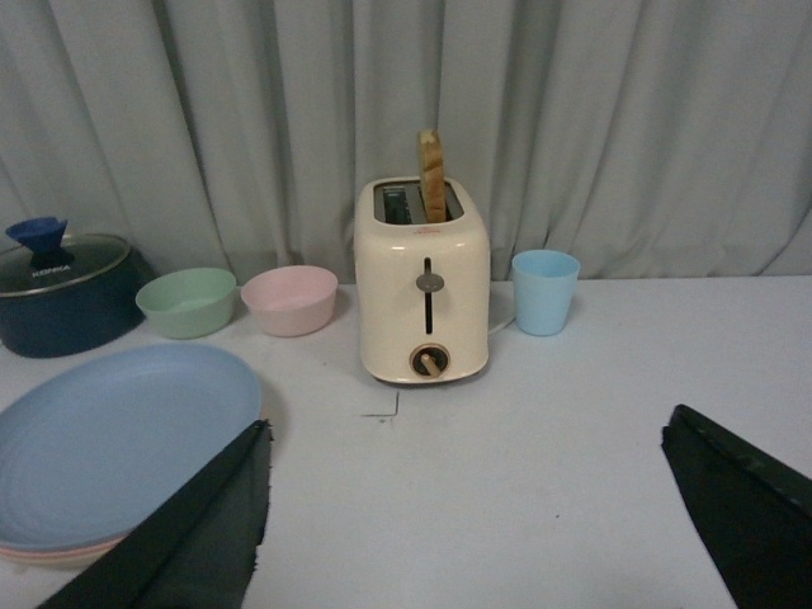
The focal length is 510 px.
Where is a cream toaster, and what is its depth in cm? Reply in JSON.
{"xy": [421, 269], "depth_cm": 44.6}
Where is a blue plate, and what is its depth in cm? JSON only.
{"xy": [99, 443], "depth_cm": 46.1}
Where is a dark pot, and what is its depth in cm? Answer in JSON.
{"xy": [69, 292], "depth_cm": 56.6}
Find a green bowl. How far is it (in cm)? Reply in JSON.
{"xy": [204, 311], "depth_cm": 60.5}
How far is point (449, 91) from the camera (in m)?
0.555
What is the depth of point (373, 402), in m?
0.503
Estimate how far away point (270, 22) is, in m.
0.542
